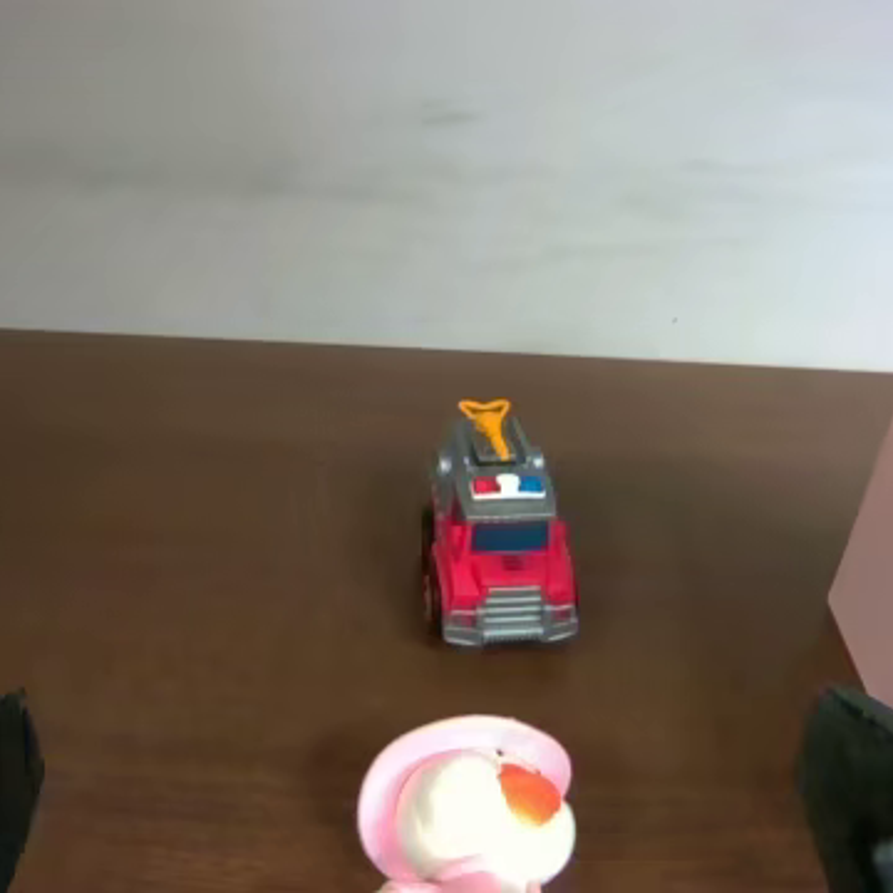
Q: So how far away from us is the red toy truck at (497, 559) in this picture? Answer in centimetres. A rough figure will do.
A: roughly 34 cm
Q: The red toy truck at (497, 559) left of the gripper?
A: no
